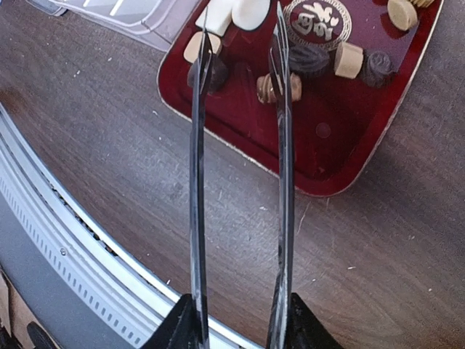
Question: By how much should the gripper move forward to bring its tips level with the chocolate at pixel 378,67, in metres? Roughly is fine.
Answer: 0.09 metres

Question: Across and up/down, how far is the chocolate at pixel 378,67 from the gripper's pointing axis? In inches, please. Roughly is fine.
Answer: 4 inches right / 4 inches up

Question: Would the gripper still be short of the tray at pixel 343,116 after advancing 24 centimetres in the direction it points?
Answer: No

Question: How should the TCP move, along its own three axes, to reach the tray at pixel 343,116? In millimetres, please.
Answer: 76 millimetres right / 58 millimetres up / 105 millimetres forward

